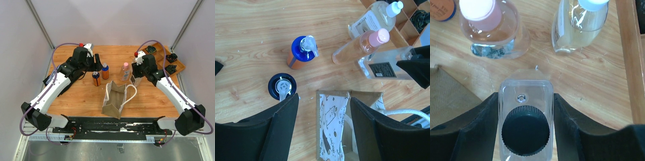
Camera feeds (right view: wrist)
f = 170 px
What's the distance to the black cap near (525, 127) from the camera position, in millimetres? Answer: Roughly 115 millimetres
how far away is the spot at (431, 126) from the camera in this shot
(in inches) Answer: Roughly 7.8 inches
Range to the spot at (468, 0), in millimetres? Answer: Roughly 125 millimetres
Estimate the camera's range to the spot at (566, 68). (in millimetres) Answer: Roughly 336 millimetres
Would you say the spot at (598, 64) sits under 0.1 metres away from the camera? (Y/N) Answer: N
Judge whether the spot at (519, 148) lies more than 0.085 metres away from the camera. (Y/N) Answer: Y
